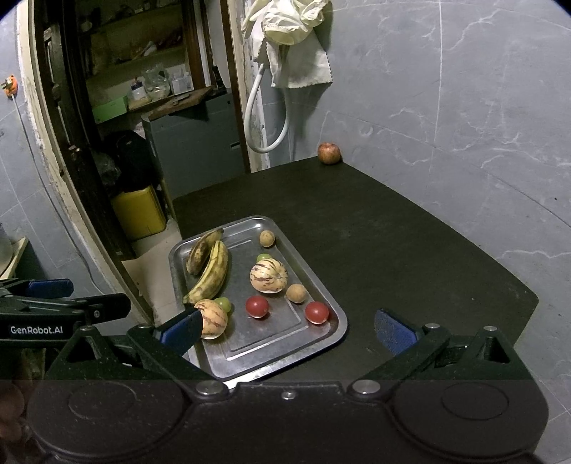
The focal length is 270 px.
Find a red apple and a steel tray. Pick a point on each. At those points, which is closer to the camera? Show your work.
Red apple: at (328, 152), depth: about 69.0 cm
Steel tray: at (271, 361), depth: about 30.6 cm
Comparison: 30.6 < 69.0
Closer to the camera: steel tray
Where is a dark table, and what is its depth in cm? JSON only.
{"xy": [393, 232], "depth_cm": 47.9}
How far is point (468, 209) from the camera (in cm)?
42.9
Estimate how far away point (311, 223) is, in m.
0.518
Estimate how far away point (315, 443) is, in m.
0.039
